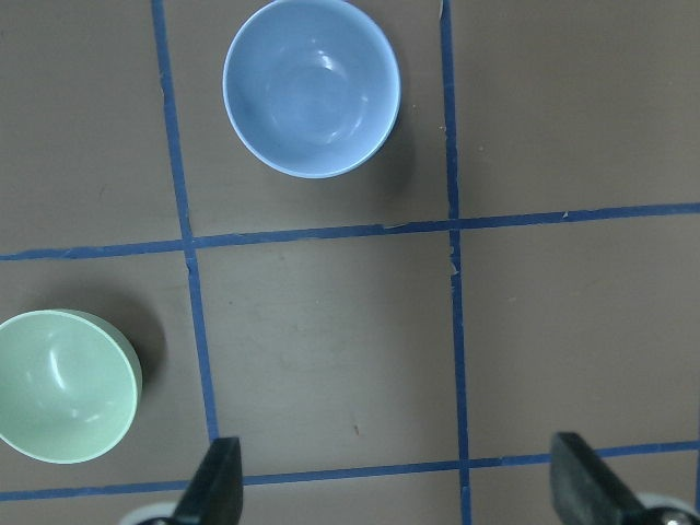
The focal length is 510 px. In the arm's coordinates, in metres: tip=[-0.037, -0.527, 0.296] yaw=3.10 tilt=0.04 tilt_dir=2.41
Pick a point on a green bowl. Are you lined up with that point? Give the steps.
Green bowl: pixel (69, 366)
Spot straight below the gripper: (358, 280)
Error right in the image ≈ -0.267 m
Error up in the image ≈ -0.072 m
Image right, in the arm's axes = (cos(yaw), sin(yaw)) = (cos(3.10), sin(3.10)) = (-0.999, 0.042)
Image up, in the arm's axes = (-sin(yaw), cos(yaw)) = (-0.042, -0.999)
Move = error right × image right + error up × image up = -0.267 × (-0.999, 0.042) + (-0.072) × (-0.042, -0.999) = (0.270, 0.061) m
New position = tip + move = (-0.037, -0.527) + (0.270, 0.061) = (0.233, -0.466) m
Length of the move = √(0.270² + 0.061²) = 0.277 m
Lined up (within 0.02 m)? 0.277 ≥ 0.02, so no
